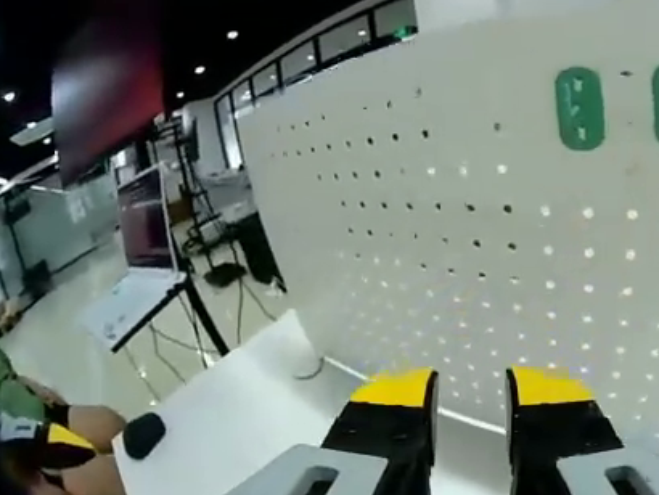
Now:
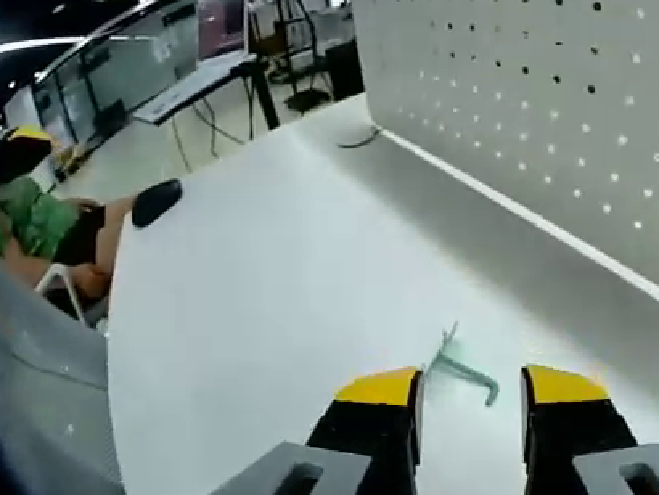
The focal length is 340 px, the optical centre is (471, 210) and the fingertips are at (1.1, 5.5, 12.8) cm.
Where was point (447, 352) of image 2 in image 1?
out of view
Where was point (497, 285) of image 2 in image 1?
[472, 480]
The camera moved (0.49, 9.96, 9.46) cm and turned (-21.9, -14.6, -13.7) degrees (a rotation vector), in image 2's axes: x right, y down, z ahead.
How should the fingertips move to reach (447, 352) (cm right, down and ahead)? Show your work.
Match in image 1: out of view, so can't triangulate
Depth by eye ≈ 19.6 cm
Right of the camera ≈ -1.5 cm
Down from the camera ≈ 8.7 cm
Offset = (right, down, depth) - fingertips = (-1.5, 8.7, 19.6) - (1.1, 5.5, 12.8) = (-2.6, 3.2, 6.8) cm
Would closing now pinch that exact spot? no
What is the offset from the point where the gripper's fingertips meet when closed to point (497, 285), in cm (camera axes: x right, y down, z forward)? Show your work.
Match in image 1: (472, 480)
Lens distortion: too large to triangulate
Depth by eye ≈ 23.6 cm
Right of the camera = (x - centre x) · depth / focal length = (497 - 471) · 23.6 / 340 = 1.8 cm
Down from the camera = (y - centre y) · depth / focal length = (285 - 210) · 23.6 / 340 = 5.2 cm
Offset = (right, down, depth) - fingertips = (1.8, 5.2, 23.6) - (1.1, 5.5, 12.8) = (0.7, -0.3, 10.8) cm
Would closing now pinch that exact spot? no
